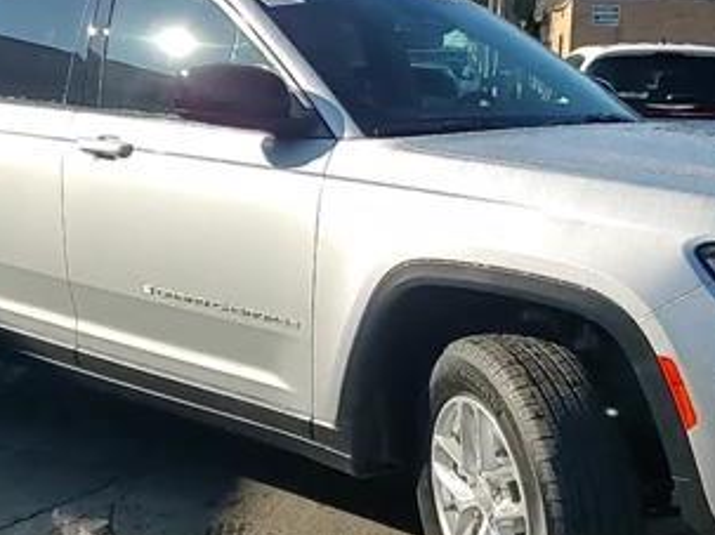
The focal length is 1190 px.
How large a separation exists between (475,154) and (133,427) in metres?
2.46

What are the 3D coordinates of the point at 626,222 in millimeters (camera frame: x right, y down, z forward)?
(632, -105, 2767)

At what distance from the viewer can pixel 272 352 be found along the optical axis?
3.55 m

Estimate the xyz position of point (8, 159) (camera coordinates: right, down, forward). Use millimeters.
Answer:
(-1283, -400, 4393)

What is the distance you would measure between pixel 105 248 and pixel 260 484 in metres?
1.07

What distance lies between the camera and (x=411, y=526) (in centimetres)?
405

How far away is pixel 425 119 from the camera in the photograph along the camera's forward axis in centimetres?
364

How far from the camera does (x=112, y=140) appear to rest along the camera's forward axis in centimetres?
397

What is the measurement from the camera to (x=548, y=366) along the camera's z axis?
2.95 meters

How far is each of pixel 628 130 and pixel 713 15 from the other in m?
36.6

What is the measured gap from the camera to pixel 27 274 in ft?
14.4

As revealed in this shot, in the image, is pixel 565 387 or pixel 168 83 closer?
pixel 565 387

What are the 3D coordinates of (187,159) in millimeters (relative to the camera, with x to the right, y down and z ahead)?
(-534, -342, 3741)

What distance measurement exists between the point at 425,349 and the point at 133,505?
4.53 ft

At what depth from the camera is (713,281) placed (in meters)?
2.63

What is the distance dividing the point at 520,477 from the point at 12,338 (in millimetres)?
2361

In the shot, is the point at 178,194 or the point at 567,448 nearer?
the point at 567,448

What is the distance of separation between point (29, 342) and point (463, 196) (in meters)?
2.10

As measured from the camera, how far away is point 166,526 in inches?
158

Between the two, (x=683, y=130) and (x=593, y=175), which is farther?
(x=683, y=130)

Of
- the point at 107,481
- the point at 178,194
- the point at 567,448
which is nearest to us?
the point at 567,448

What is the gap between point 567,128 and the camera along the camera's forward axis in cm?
375

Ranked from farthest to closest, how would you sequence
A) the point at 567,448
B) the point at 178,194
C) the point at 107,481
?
1. the point at 107,481
2. the point at 178,194
3. the point at 567,448
